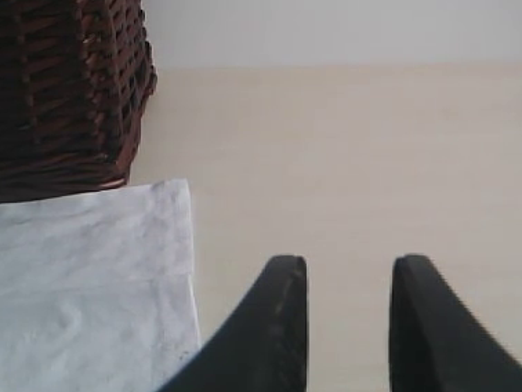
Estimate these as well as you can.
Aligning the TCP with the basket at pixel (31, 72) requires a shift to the left.
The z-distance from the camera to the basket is 16.8 inches.
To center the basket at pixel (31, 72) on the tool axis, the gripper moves 7.6 inches to the left and 2.1 inches down.
